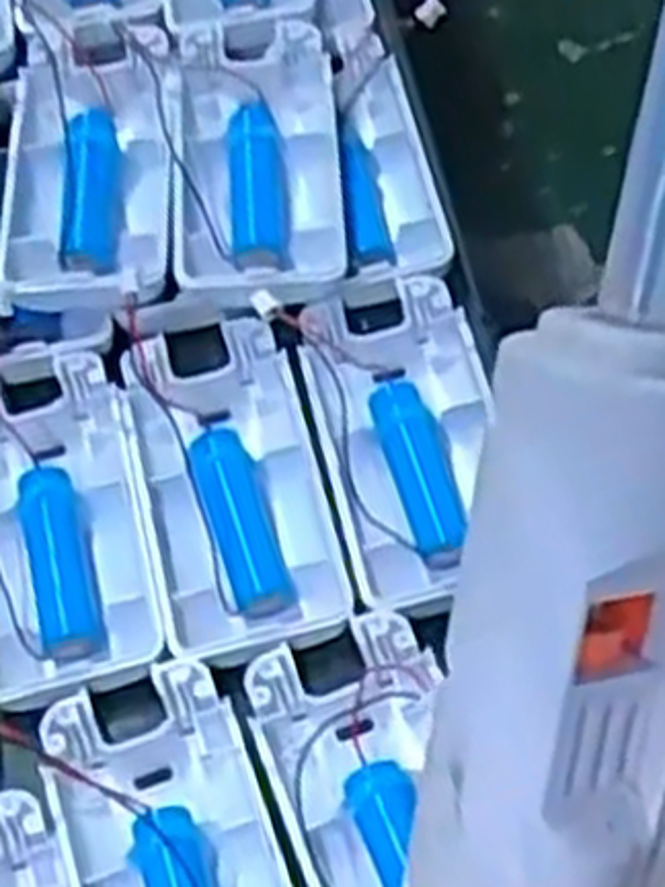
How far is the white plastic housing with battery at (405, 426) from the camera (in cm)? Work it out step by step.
Edge pixels: (338, 298), (424, 614)
True size ≈ 8.4 cm
Apparent size = sqrt((424 - 338)^2 + (614 - 298)^2) = 327 px
Focal length ≈ 1510 px
Depth = focal length * true size / apparent size = 1510 * 8.4 / 327 = 38.8 cm
